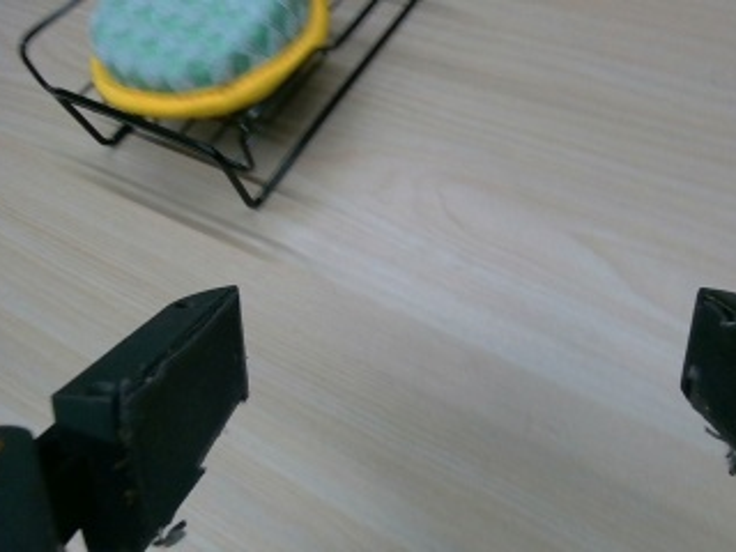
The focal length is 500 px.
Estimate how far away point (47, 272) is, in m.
0.250
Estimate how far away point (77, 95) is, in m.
0.246
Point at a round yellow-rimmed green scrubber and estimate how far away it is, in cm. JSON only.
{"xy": [194, 58], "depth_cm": 21.7}
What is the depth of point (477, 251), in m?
0.233
